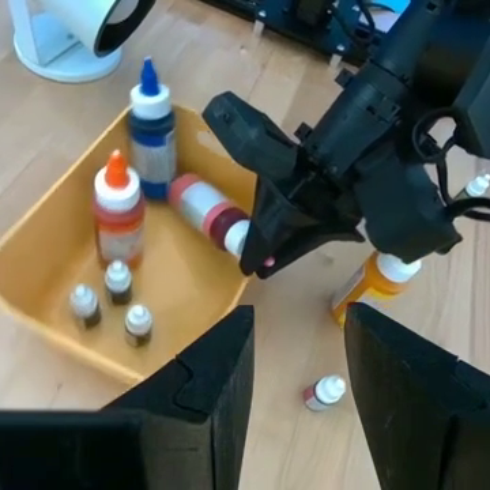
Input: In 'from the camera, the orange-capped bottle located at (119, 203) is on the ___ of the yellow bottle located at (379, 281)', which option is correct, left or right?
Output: left
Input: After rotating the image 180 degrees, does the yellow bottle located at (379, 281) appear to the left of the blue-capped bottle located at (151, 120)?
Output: yes
